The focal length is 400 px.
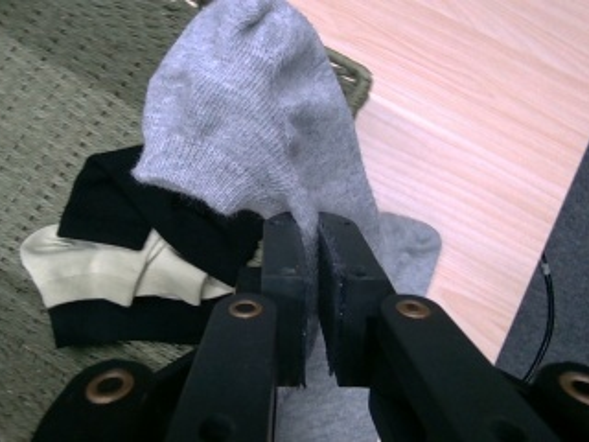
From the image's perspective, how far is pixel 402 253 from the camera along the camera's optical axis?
1.022 ft

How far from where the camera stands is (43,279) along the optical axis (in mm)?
264

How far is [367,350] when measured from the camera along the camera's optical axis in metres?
0.08

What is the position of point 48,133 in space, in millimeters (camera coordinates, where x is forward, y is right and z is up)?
(321, -205, 73)

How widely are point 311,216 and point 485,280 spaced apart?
254 mm

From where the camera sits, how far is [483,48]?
0.36 meters

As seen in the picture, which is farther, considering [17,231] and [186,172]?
[17,231]

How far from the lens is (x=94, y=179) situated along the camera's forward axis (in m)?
0.29

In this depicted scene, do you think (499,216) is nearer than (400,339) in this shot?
No

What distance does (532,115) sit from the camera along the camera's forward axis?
34.8 centimetres

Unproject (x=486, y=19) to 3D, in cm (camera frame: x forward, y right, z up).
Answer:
(36.3, 17.0, 17.9)

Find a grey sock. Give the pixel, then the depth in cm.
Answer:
[251,118], 9.8 cm

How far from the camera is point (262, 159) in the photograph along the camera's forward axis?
10.2 centimetres

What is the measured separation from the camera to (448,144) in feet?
1.11

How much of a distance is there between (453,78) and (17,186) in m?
0.38

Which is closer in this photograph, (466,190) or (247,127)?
(247,127)

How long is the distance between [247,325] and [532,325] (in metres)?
1.09

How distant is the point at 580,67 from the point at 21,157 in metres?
0.48
